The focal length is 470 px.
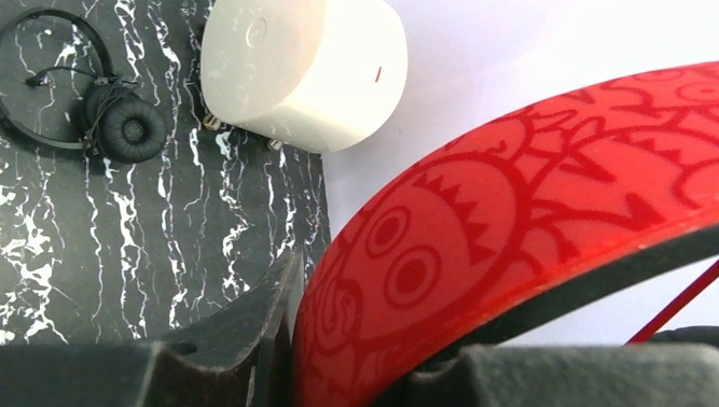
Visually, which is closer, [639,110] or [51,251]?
[639,110]

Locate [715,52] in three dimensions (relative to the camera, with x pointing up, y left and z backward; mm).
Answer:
(189, -444, -606)

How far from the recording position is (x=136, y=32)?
58.3cm

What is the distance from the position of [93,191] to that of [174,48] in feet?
0.792

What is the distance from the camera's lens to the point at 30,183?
448 millimetres

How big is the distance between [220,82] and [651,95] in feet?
1.973

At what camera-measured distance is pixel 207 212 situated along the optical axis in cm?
63.0

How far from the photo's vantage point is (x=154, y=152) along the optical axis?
498 mm

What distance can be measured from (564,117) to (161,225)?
56.5cm

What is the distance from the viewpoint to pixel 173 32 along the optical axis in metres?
0.631

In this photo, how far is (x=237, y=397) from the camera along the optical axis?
0.213ft

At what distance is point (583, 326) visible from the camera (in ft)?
2.187

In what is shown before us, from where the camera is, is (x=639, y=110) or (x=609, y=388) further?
(x=639, y=110)

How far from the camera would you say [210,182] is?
25.33 inches

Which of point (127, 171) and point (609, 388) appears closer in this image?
point (609, 388)

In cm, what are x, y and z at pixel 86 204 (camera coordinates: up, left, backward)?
(-0.1, 30.0, -49.2)

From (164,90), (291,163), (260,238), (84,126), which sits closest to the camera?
(84,126)

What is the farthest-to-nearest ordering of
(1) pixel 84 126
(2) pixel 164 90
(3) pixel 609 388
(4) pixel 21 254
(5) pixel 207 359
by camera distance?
(2) pixel 164 90 > (1) pixel 84 126 > (4) pixel 21 254 > (5) pixel 207 359 > (3) pixel 609 388

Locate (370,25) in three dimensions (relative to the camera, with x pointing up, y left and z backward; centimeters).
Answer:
(21.8, -1.2, -57.3)

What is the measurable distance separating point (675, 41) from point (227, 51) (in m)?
0.586

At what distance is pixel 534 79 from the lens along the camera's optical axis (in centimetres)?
71.7

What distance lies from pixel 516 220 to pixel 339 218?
81.6cm

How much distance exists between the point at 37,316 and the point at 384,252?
490 mm
